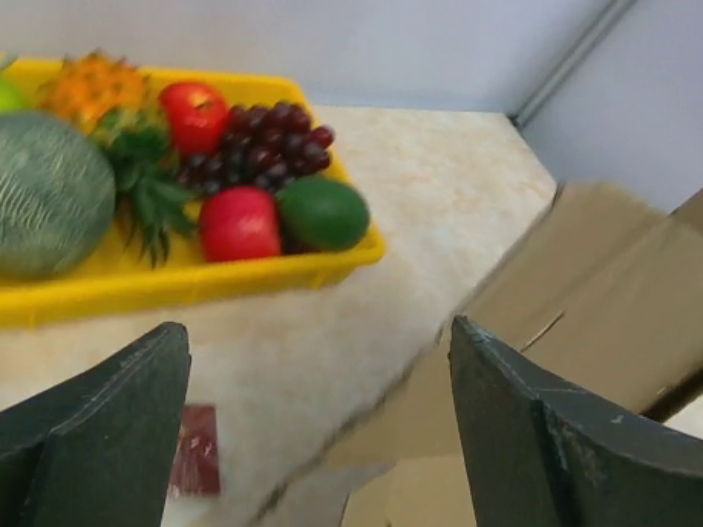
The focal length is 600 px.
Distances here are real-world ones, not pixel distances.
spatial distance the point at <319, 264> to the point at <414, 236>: 209 mm
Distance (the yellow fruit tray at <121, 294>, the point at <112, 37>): 292 mm
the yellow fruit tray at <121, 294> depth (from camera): 421 mm
